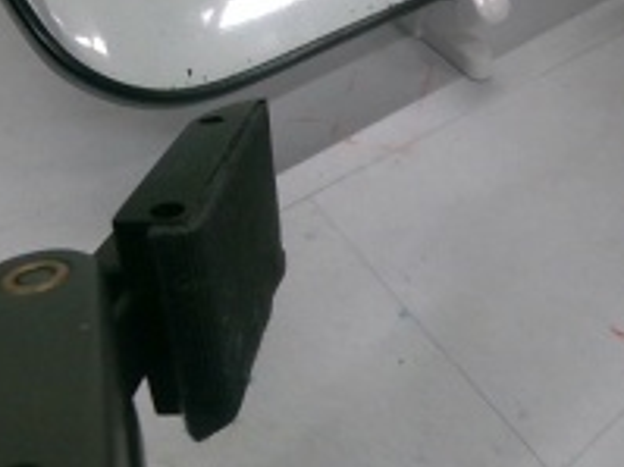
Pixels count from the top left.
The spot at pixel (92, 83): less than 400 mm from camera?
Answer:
Yes
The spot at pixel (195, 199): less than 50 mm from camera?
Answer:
No
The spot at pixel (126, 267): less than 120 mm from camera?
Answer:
Yes
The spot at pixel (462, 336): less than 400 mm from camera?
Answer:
Yes
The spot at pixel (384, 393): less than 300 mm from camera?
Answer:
Yes
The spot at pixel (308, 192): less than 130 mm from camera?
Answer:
No
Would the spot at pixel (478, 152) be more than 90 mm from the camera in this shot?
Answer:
Yes
